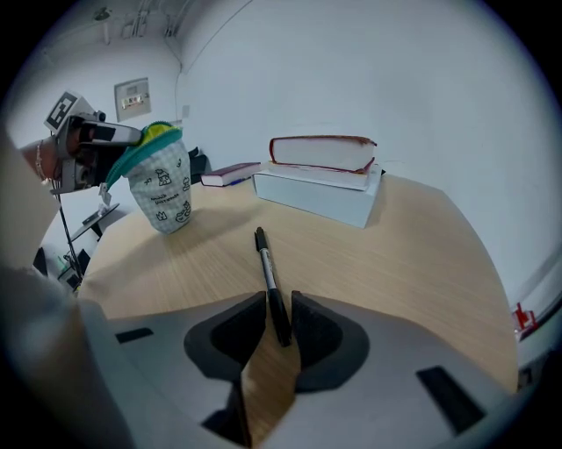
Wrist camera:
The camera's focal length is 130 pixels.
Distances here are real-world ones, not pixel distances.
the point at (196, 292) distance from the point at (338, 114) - 78.5 cm
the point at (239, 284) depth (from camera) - 12.9 cm
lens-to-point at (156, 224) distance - 19.0 cm
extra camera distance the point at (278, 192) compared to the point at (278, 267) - 12.0 cm
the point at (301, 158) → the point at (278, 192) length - 8.2 cm
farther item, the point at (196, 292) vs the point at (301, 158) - the point at (301, 158)
